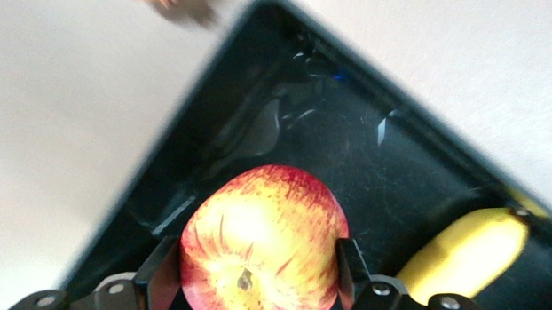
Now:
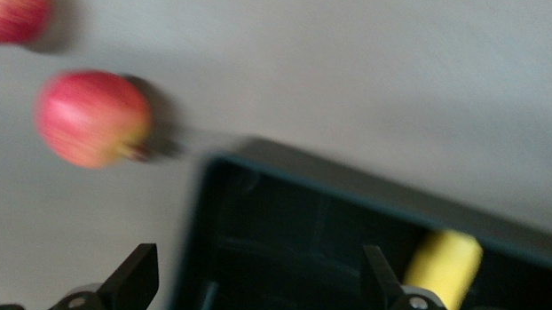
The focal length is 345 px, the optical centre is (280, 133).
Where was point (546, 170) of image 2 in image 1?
out of view
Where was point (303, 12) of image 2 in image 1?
out of view
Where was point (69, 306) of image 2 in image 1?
on the gripper
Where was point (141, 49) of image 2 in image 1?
out of view
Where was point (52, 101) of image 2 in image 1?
out of view
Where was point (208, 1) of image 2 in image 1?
out of view
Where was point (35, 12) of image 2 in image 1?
out of view
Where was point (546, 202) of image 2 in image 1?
out of view
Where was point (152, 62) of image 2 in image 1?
out of view
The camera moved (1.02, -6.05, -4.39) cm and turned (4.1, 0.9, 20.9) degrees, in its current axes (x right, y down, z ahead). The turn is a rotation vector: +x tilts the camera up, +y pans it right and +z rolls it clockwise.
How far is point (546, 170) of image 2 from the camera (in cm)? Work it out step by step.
In image 1: out of view, so can't triangulate
Depth by eye ≈ 28.4 cm
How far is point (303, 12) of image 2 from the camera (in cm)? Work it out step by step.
In image 1: out of view, so can't triangulate
Depth by eye ≈ 28.2 cm
